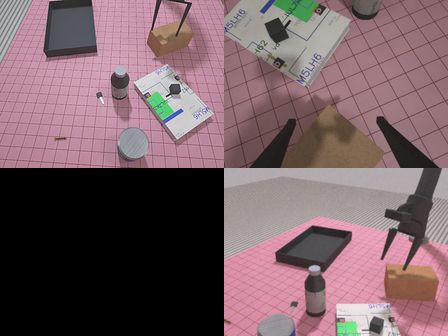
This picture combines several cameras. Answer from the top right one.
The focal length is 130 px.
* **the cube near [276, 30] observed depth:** 220 mm
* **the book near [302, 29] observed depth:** 250 mm
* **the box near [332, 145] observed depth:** 156 mm
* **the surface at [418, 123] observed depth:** 231 mm
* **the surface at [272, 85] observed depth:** 251 mm
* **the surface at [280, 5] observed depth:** 264 mm
